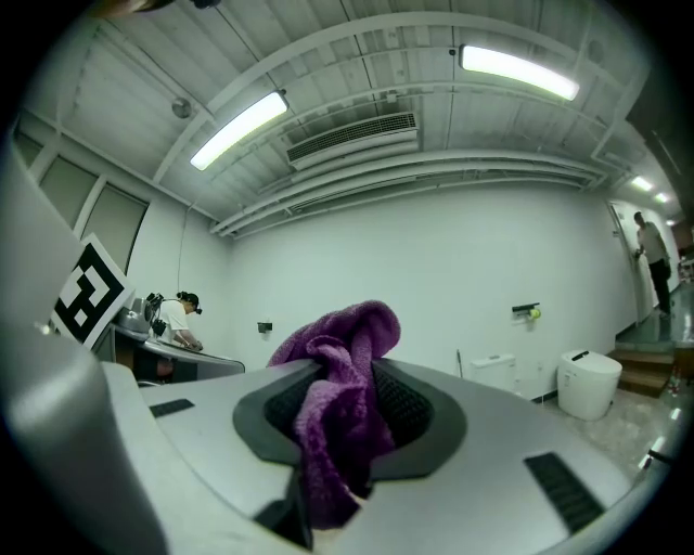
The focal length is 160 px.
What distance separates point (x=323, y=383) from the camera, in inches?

3.3 in.

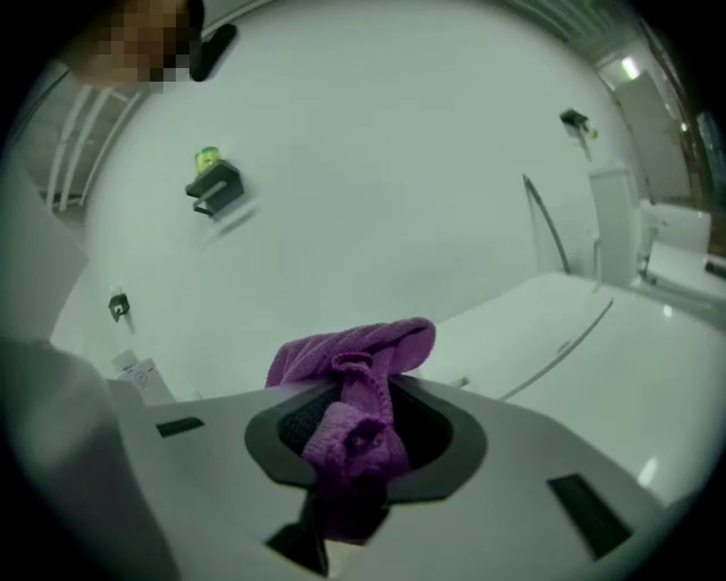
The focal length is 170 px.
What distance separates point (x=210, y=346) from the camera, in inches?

21.3 in.

